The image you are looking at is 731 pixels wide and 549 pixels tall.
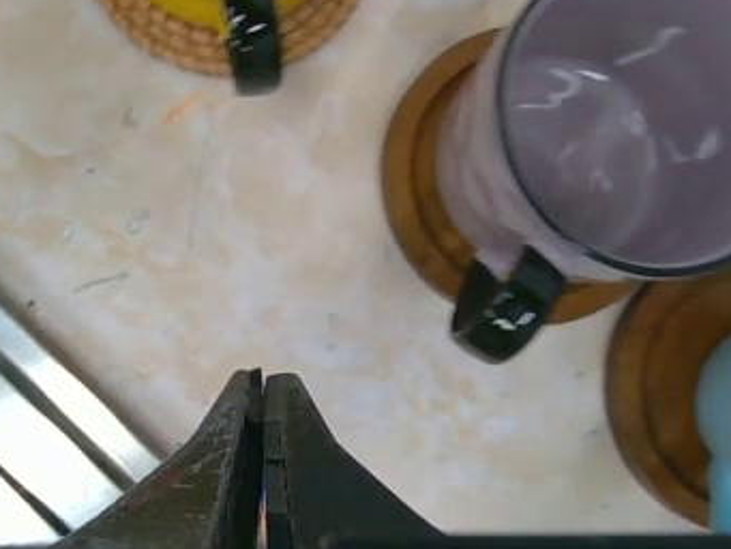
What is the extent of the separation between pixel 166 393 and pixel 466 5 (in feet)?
0.595

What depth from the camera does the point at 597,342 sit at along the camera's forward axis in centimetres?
32.0

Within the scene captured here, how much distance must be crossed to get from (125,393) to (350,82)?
13.9 centimetres

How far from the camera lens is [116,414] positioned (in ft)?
0.948

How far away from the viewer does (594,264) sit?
0.225 metres

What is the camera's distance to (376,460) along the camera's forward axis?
0.999ft

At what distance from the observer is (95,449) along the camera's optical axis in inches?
11.34

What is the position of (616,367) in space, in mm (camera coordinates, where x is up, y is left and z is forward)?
(-34, -90, 312)

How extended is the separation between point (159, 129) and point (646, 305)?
0.187m

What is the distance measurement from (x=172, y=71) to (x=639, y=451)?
217mm

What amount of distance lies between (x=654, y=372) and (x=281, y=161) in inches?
6.09

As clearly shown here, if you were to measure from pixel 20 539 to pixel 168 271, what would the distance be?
10.6 centimetres

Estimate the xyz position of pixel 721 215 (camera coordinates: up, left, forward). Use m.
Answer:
(0.017, -0.102, 0.252)

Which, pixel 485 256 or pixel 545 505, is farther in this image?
pixel 545 505

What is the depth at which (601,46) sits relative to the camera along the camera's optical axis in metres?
0.283

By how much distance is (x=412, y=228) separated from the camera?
0.985 ft

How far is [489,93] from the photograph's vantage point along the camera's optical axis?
0.226 meters

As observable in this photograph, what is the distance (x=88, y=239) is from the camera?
0.292m

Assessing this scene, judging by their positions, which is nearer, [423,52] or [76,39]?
[76,39]

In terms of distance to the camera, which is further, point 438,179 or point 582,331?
point 582,331

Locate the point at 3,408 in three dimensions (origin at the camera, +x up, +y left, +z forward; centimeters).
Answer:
(-4.7, 12.6, 28.2)
